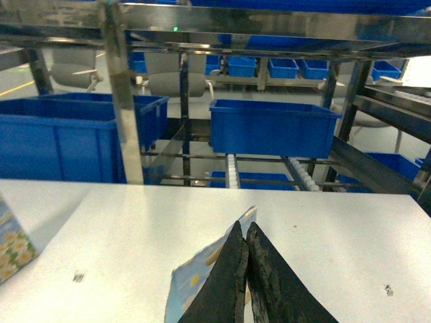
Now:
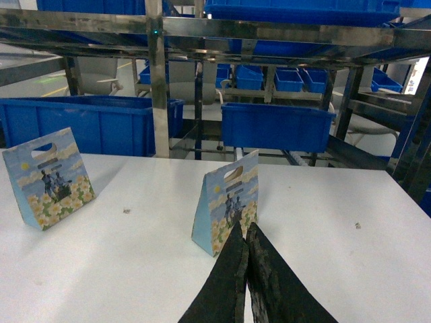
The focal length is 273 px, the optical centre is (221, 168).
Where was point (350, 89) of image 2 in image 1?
[356, 83]
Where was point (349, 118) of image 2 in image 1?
[353, 116]
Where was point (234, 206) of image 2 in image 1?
hidden
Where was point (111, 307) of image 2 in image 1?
out of view
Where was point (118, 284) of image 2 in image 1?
out of view
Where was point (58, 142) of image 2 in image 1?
out of view
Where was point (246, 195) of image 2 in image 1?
hidden
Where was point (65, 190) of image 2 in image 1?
out of view
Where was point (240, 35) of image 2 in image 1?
[228, 29]
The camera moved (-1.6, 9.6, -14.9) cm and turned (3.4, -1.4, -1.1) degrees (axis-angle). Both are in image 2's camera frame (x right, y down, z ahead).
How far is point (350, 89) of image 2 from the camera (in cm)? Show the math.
Match in image 1: (356, 83)
Lens distortion: small
Without the rotation = (356, 83) rotated by (-3.4, 1.4, 1.1) degrees = (364, 102)
Shift in x = 364 − 350 = 14 px
Pixels from centre = 364 − 221 = 143 px
Depth = (focal length × move right − pixels from centre × move ahead) ÷ shift = (273 × (-1.6) − 143 × (-14.9)) ÷ 14 = (-436.8 − (-2130.7)) ÷ 14 = 1693.9 ÷ 14 = 121.0 cm
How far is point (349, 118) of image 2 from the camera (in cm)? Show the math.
Match in image 1: (353, 116)
Lens distortion: small
Without the rotation = (353, 116) rotated by (-3.4, 1.4, 1.1) degrees = (361, 135)
Shift in y = 135 − 118 = 17 px
Pixels from centre = 135 − 168 = -33 px
Depth = (focal length × move down − pixels from centre × move ahead) ÷ shift = (273 × 9.6 − (-33) × (-14.9)) ÷ 17 = (2620.8 − 491.7) ÷ 17 = 2129.1 ÷ 17 = 125.2 cm
